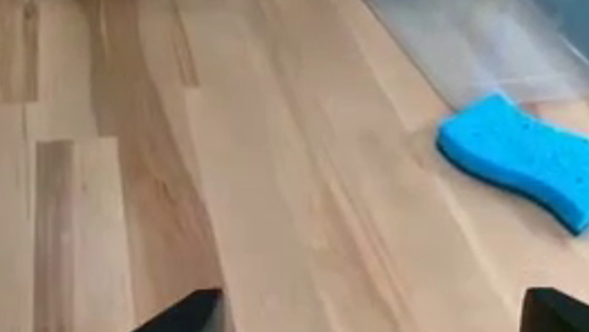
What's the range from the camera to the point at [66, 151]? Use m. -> Roughly 0.414 m
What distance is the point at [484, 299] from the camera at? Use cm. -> Roughly 35.9 cm
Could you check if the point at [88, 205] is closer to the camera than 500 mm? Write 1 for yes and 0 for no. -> 1
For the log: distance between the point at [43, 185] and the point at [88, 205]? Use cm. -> Roughly 3.0 cm
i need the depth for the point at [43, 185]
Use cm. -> Roughly 39.1 cm
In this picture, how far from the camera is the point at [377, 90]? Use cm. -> Roughly 49.8 cm
